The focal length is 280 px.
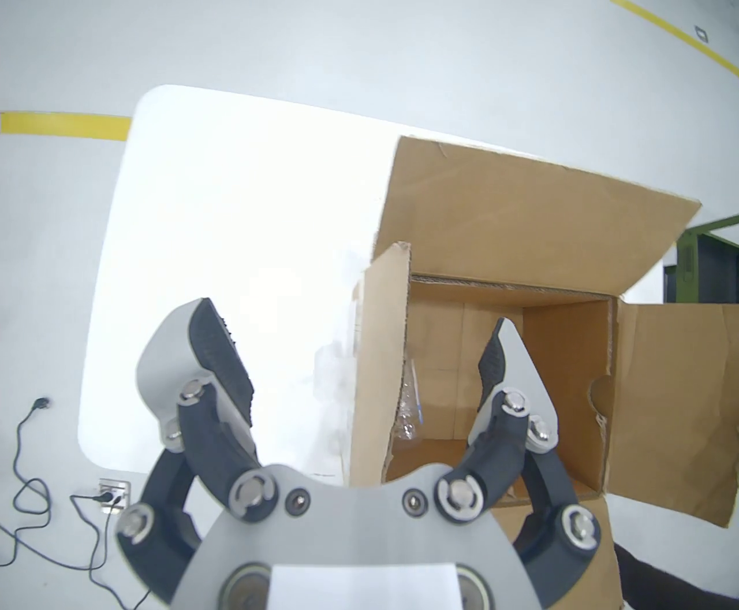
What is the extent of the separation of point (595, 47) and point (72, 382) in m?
3.040

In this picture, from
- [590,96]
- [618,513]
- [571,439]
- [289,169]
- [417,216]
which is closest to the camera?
[417,216]

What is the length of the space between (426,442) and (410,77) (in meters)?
1.460

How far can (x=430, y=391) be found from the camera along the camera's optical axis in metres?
0.435

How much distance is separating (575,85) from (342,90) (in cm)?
128.4

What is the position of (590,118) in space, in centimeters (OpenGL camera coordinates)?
(121.3, 99.8, -133.5)

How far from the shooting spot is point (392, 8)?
1.223 m

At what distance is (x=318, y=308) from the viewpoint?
429 mm

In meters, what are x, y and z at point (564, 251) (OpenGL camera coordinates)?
(0.199, 0.055, -0.258)

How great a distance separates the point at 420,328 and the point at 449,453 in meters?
0.184

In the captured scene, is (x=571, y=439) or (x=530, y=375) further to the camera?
(x=571, y=439)

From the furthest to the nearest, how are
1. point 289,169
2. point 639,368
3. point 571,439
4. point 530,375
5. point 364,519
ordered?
point 289,169 → point 571,439 → point 639,368 → point 530,375 → point 364,519

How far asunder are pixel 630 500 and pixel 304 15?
266.5 cm

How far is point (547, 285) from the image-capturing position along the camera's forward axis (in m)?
0.291

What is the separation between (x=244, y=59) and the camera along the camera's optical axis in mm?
1085

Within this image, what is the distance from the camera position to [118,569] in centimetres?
87.1

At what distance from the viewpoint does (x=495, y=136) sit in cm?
120.3

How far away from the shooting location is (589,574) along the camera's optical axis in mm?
248

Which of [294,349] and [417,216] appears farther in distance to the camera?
[294,349]

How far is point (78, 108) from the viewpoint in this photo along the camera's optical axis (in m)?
0.979

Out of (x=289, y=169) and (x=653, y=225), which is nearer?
(x=653, y=225)

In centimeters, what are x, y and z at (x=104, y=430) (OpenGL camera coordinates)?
(-36.8, -17.5, -37.4)

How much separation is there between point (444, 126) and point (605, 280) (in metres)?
1.164
